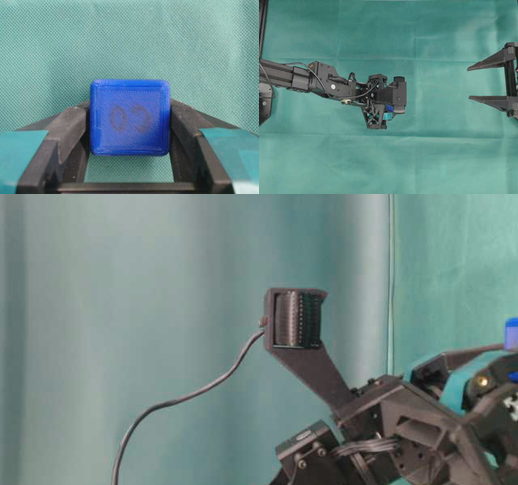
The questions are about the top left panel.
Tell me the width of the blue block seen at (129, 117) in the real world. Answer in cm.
about 4.0 cm

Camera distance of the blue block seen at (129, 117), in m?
about 0.127 m

